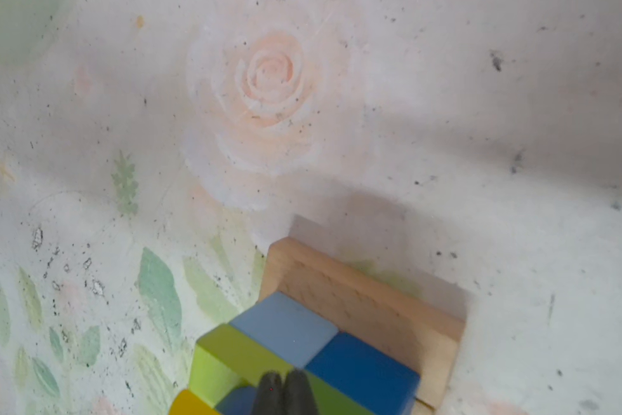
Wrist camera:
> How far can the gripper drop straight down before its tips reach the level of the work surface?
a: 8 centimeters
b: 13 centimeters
a
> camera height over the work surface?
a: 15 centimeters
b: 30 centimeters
a
